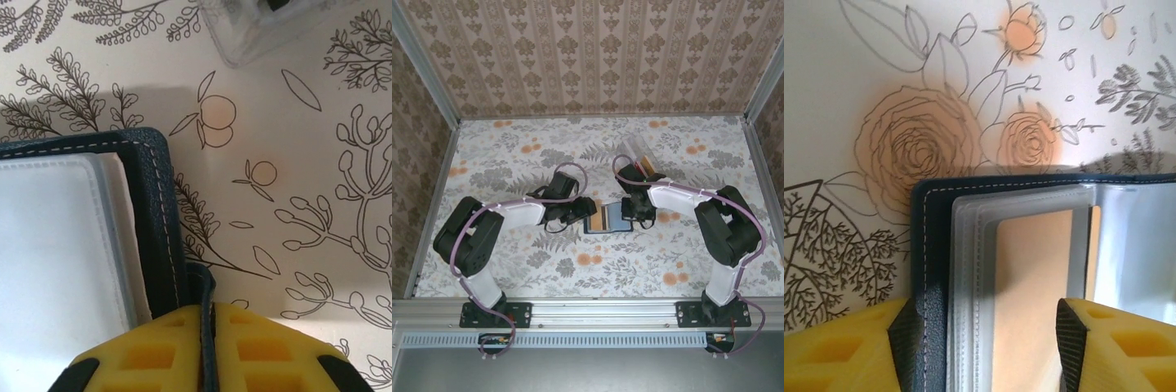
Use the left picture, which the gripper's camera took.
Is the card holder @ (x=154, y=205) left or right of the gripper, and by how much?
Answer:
0.5 inches to the left
